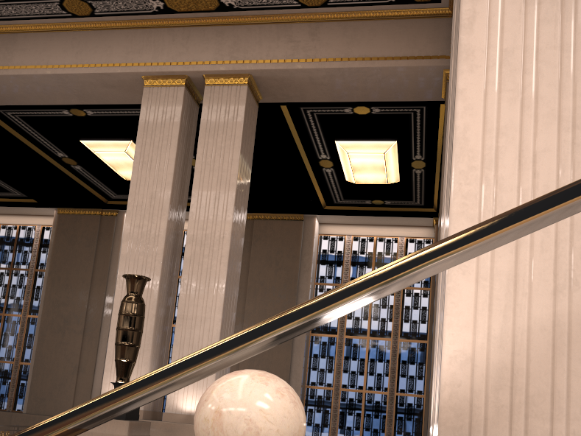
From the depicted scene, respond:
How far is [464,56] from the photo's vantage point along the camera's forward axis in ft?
9.06

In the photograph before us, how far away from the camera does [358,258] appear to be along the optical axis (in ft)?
55.2

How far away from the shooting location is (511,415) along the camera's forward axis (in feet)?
7.48

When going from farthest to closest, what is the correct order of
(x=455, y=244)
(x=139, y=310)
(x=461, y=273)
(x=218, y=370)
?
1. (x=139, y=310)
2. (x=461, y=273)
3. (x=218, y=370)
4. (x=455, y=244)

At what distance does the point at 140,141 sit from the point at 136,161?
345mm

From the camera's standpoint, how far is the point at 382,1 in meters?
9.95

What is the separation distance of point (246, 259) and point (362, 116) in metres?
6.19

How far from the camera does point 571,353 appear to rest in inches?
90.9

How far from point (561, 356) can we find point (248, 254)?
48.0ft

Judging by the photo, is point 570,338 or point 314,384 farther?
point 314,384

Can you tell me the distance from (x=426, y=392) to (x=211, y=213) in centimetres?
775

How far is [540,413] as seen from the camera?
2.26 m

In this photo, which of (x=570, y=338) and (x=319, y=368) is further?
(x=319, y=368)

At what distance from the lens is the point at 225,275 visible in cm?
953

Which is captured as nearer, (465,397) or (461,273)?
(465,397)

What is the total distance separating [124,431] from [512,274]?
20.3 ft

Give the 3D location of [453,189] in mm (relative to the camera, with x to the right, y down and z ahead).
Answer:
(638, -108, 2590)

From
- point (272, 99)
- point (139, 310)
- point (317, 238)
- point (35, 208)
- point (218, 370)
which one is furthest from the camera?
point (35, 208)

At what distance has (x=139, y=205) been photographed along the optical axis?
1016 centimetres

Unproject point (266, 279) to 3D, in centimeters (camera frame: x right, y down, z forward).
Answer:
(-60, 156, 1643)

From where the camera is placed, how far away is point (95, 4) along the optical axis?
10.7 metres

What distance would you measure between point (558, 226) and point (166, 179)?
8.31 m

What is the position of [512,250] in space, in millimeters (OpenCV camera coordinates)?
(840, 125, 2469)
